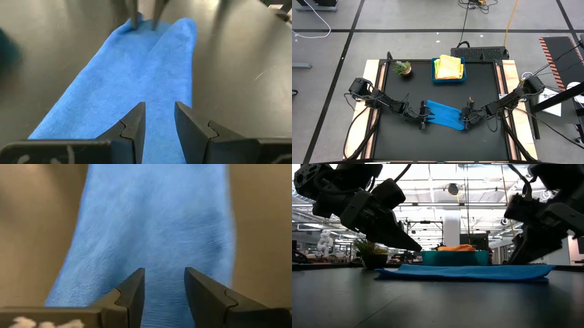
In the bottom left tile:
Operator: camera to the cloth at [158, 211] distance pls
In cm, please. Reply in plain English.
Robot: Seen from the camera, the cloth at [158, 211] lies at a depth of 14.5 centimeters.
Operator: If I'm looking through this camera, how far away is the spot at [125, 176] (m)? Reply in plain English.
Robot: Looking through the camera, the spot at [125, 176] is about 0.163 meters away.
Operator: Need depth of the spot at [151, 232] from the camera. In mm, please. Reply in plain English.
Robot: The z-distance from the camera to the spot at [151, 232] is 139 millimeters.
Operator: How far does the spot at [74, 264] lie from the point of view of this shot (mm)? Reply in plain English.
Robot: The distance between the lens and the spot at [74, 264] is 134 millimeters.
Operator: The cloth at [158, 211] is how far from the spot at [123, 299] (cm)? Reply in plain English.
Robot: Between the spot at [123, 299] and the cloth at [158, 211], the distance is 9.9 centimeters.
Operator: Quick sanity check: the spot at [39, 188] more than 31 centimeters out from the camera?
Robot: no
